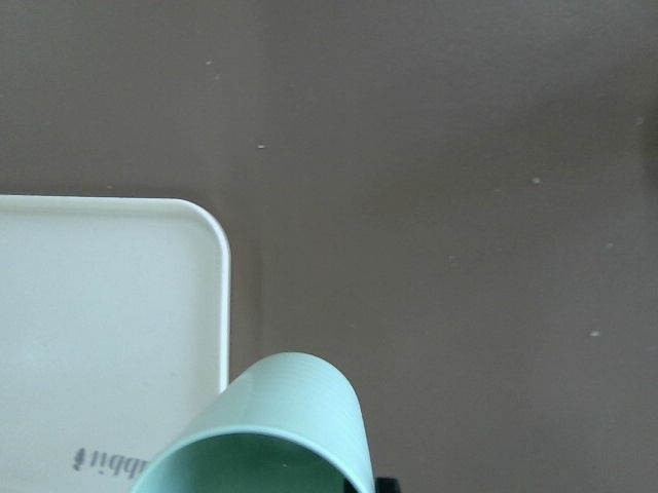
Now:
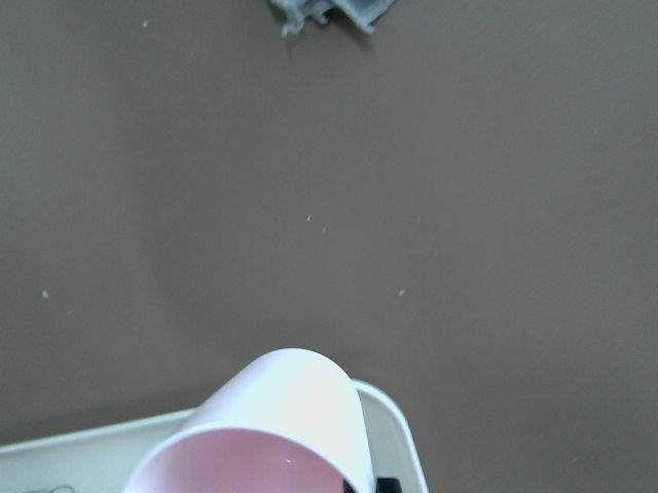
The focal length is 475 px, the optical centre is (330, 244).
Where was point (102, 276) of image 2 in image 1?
[37, 69]
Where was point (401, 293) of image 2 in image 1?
[263, 144]
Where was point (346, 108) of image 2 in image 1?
out of view
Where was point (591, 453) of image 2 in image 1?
[369, 321]
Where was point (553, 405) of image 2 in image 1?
[352, 271]
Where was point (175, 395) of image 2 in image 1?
[62, 186]
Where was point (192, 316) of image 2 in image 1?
[96, 122]
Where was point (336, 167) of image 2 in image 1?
[244, 24]
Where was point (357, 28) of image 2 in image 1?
out of view
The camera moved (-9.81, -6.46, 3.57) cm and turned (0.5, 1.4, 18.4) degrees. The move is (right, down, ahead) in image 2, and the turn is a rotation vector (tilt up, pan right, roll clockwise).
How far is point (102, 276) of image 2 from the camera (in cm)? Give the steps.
Match in image 1: (37, 69)
Lens distortion: small
Corrected for the turn = (37, 69) rotated by (-0.5, -1.4, -18.4) degrees = (-19, 175)
Disparity in x = -19 − 102 = -121 px
Pixels from centre = -19 − 330 = -349 px
Depth = (focal length × move right − pixels from centre × move ahead) / disparity = (475 × (-9.81) − (-349) × 3.57) / (-121) = (-4659.75 − (-1245.93)) / (-121) = -3413.82 / (-121) = 28.2 cm
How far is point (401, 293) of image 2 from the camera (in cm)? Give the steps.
Match in image 1: (263, 144)
Lens distortion: small
Corrected for the turn = (263, 144) rotated by (-0.5, -1.4, -18.4) degrees = (224, 176)
Disparity in x = 224 − 401 = -177 px
Pixels from centre = 224 − 330 = -106 px
Depth = (focal length × move right − pixels from centre × move ahead) / disparity = (475 × (-9.81) − (-106) × 3.57) / (-177) = (-4659.75 − (-378.42)) / (-177) = -4281.33 / (-177) = 24.2 cm
